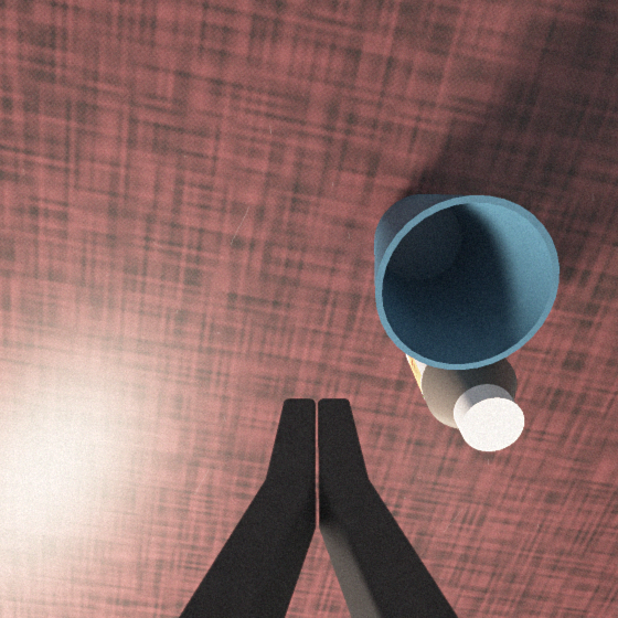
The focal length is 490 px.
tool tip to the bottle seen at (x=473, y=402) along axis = 9 centimeters
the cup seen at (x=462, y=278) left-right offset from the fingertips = 9 centimeters right
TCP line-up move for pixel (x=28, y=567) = 24 centimeters left, 28 centimeters down
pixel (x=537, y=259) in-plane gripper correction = 10 centimeters right, 1 centimeter up
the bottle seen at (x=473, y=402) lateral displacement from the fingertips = 8 centimeters right
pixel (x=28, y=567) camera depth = 41 centimeters
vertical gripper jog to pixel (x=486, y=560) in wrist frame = 27 centimeters down
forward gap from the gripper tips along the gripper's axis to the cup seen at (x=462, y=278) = 17 centimeters
